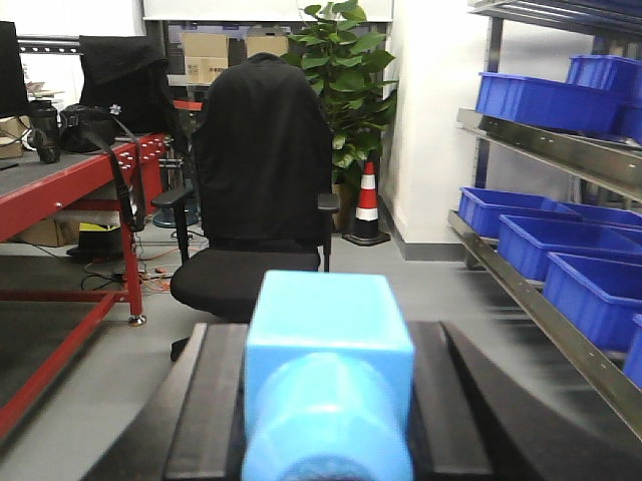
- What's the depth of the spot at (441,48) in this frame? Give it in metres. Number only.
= 2.74
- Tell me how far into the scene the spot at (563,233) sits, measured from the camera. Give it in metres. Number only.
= 2.17
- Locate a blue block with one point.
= (327,331)
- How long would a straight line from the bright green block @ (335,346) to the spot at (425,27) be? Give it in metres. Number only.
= no bright green block in this image
